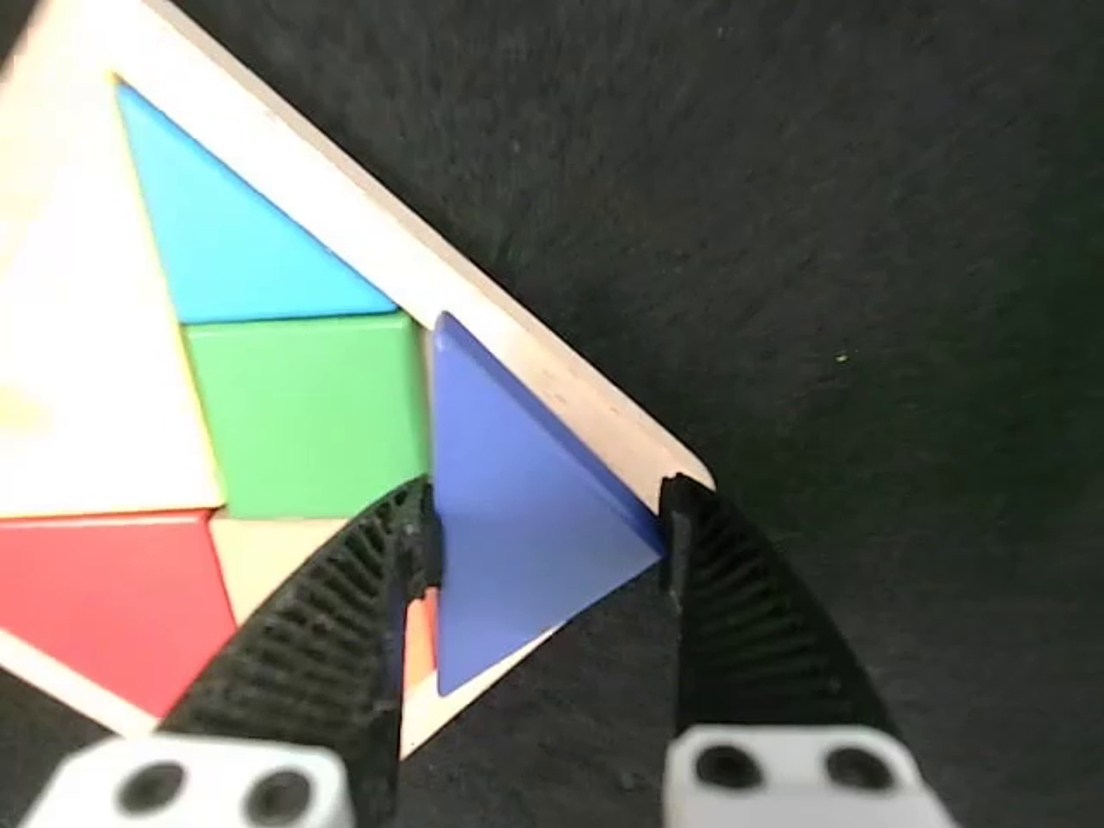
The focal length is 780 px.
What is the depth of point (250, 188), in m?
0.117
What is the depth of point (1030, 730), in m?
0.162
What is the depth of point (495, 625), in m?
0.128
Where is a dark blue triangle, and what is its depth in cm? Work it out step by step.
Pixel: (520, 501)
Edge pixels: (435, 506), (641, 502)
Apparent size = sqrt((641 - 435)^2 + (506 - 502)^2) = 206 px
Actual size ≈ 3.2 cm
Distance = focal length * actual size / apparent size = 780 * 3.2 / 206 = 12.1 cm
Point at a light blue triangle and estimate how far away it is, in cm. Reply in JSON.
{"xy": [244, 233], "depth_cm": 11.9}
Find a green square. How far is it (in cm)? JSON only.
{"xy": [302, 416], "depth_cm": 13.0}
